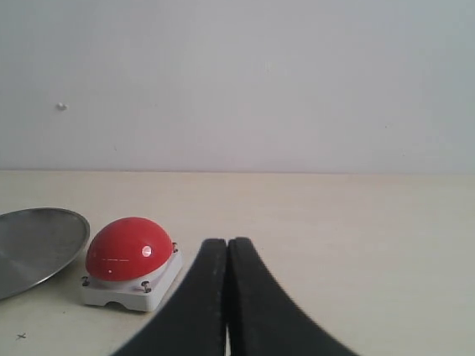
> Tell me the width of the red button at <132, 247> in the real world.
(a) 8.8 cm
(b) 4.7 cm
a
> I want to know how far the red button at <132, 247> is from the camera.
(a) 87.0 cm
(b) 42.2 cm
b
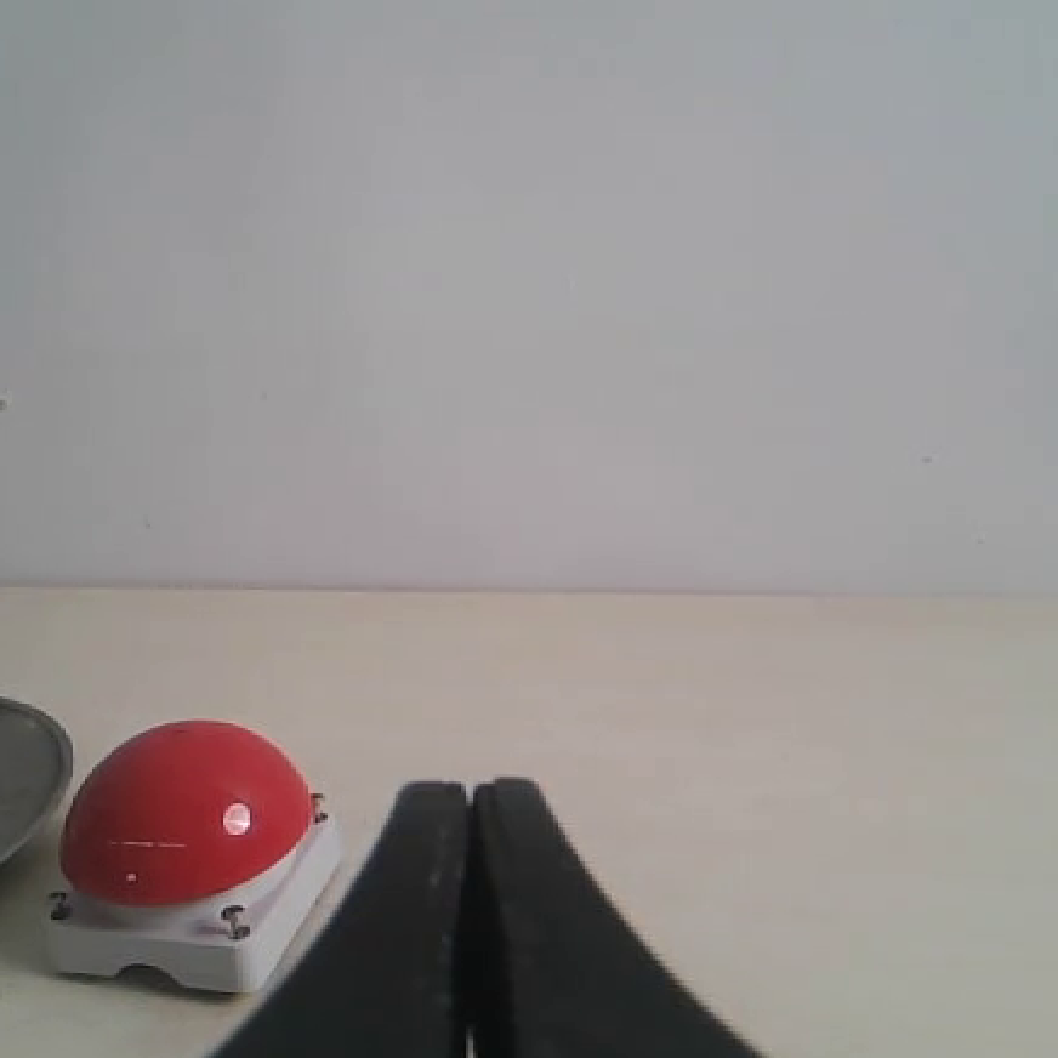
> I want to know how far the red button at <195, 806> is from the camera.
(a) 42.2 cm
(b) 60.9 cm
a
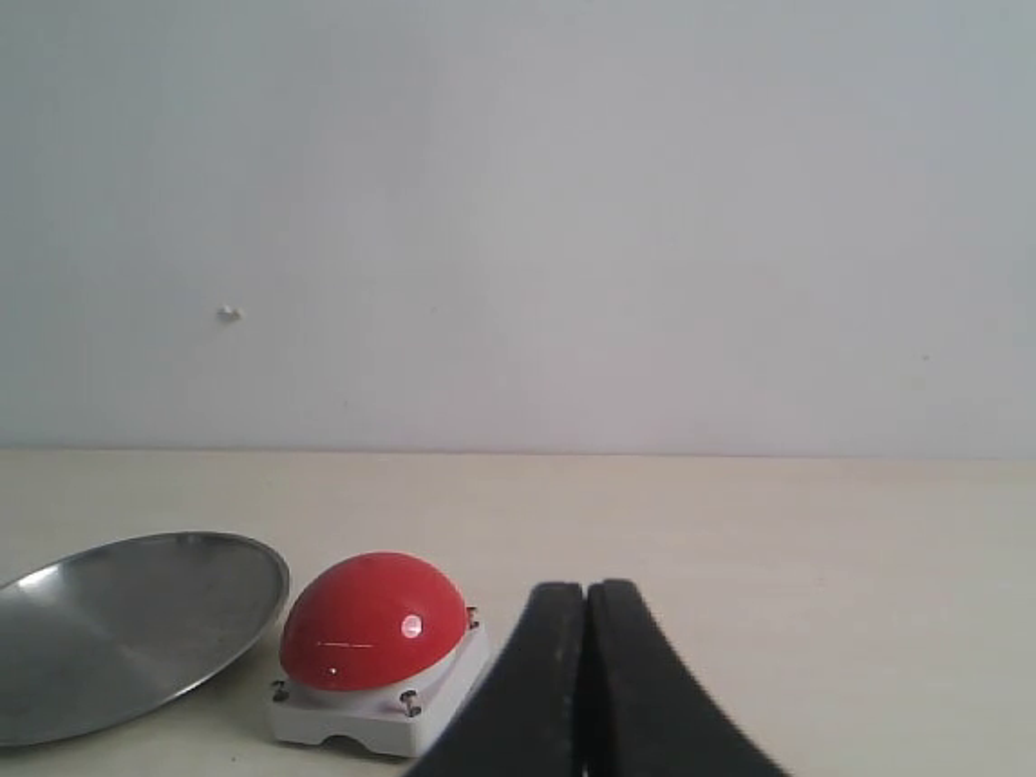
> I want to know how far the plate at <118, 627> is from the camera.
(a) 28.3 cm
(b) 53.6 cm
b
